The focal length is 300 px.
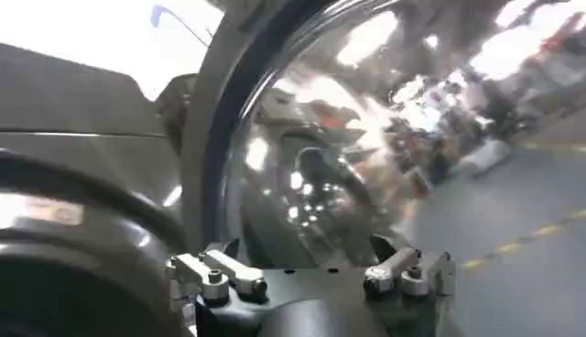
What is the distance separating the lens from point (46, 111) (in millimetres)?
374

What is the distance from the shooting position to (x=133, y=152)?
1.449 feet

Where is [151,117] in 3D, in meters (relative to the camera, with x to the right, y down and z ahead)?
(-0.240, -0.088, 0.517)

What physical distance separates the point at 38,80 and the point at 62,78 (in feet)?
0.111

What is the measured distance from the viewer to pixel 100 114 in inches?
17.20

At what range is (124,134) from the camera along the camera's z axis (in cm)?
45.1

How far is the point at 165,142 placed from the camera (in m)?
0.509

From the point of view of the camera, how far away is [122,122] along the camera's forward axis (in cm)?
46.0

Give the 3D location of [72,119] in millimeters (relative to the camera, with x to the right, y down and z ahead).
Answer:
(-289, -65, 396)

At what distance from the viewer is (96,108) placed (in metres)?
0.437

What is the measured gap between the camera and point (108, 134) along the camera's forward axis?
0.429 metres

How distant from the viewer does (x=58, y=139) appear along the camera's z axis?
364 mm

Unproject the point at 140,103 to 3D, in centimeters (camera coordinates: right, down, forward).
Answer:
(-25.8, -11.1, 51.5)
